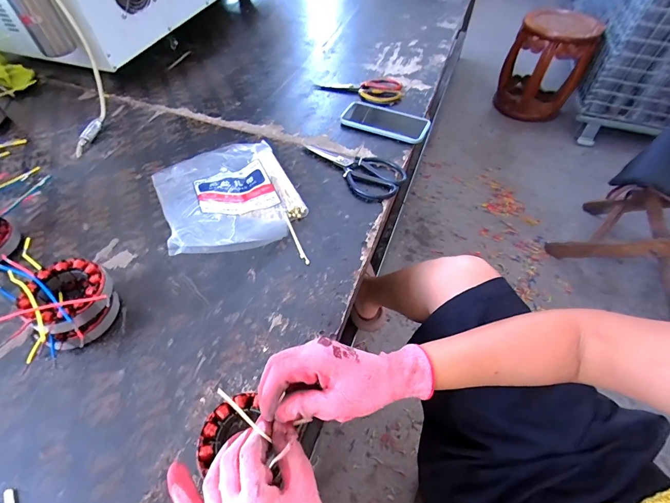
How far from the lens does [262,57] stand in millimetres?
884

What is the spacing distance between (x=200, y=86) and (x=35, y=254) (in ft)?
1.627

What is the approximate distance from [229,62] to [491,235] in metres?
0.992

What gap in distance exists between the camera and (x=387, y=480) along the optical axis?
80.1 centimetres

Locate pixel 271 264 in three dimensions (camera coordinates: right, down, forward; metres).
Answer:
(-0.089, 0.018, 0.479)

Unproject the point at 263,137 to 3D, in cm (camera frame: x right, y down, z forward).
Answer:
(-13.7, -22.0, 65.3)

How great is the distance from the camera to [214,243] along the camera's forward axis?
1.442 ft

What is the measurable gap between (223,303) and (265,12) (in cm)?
101.5

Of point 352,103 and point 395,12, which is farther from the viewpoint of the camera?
point 395,12

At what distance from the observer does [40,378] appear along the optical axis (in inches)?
14.86

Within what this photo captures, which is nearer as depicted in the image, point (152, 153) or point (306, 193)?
point (306, 193)

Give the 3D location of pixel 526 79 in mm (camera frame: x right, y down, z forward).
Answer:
(933, -833, 1651)

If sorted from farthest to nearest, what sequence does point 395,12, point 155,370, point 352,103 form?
point 395,12, point 352,103, point 155,370

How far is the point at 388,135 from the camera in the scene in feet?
2.132

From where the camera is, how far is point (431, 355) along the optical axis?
33.4 centimetres

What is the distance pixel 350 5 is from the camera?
132.4 cm

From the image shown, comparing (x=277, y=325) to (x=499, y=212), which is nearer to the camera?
(x=277, y=325)

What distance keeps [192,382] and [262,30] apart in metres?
0.986

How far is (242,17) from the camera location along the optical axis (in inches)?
41.54

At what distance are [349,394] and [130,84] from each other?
2.691 feet

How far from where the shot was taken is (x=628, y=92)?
1285mm

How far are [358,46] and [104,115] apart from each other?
24.79 inches

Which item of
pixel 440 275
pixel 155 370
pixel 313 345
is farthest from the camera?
pixel 440 275
